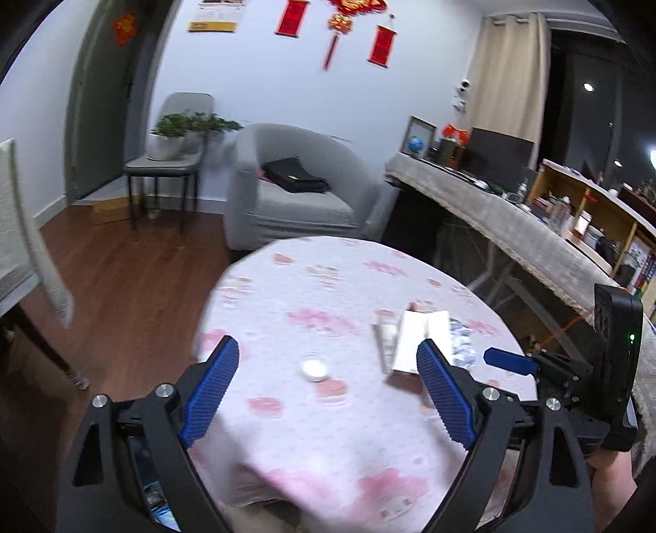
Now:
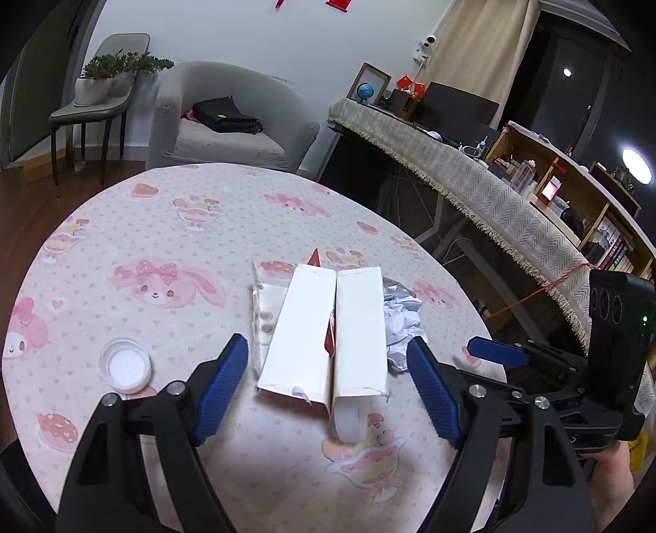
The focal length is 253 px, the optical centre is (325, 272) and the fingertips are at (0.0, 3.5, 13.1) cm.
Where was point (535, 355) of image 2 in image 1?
[543, 364]
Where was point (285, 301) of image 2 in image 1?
[402, 331]
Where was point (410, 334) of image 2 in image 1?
[464, 348]
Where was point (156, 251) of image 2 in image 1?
[309, 303]
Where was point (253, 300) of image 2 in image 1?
[379, 333]
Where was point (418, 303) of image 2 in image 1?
[469, 331]
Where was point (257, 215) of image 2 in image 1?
[364, 279]
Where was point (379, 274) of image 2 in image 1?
[446, 315]
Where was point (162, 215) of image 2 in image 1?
[304, 279]
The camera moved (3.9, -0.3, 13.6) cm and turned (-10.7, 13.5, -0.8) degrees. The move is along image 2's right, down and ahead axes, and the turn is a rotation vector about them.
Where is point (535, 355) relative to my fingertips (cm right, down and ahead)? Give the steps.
Same point in image 1: (543, 364)
Lens distortion: too large to triangulate
Depth by eye: about 14.8 cm
Right of the camera: about 17.5 cm
Down from the camera: about 7.0 cm
From the fingertips = (right, down, depth) - fingertips = (17.5, 7.0, 14.8) - (0.0, 3.5, 13.1) = (17.5, 3.5, 1.7) cm
Would the fingertips close on that exact spot? no
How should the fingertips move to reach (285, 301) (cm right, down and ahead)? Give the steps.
Same point in image 1: (402, 331)
Lens distortion: too large to triangulate
Depth by eye: about 13.2 cm
Right of the camera = (x - centre x) * depth / focal length = (285 - 325) * 13.2 / 253 = -2.1 cm
Down from the camera = (y - centre y) * depth / focal length = (301 - 272) * 13.2 / 253 = 1.5 cm
From the fingertips = (right, down, depth) - fingertips = (-2.1, 1.5, 13.2) - (0.0, 3.5, 13.1) = (-2.1, -2.0, 0.1) cm
Would the fingertips close on that exact spot? maybe
